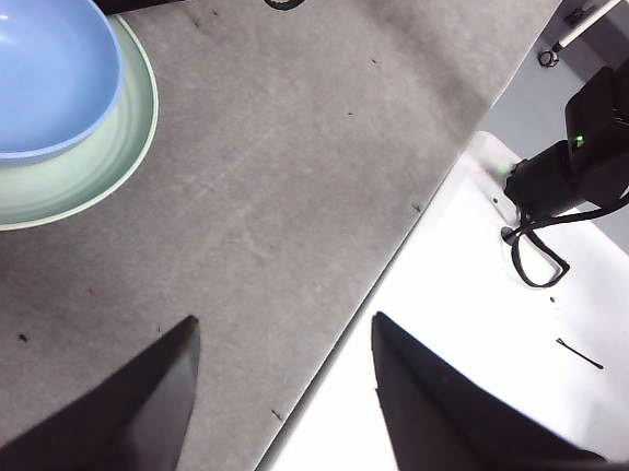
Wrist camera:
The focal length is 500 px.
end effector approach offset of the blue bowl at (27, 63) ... 9.1 inches
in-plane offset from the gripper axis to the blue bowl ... 6.6 inches left, 1.8 inches up
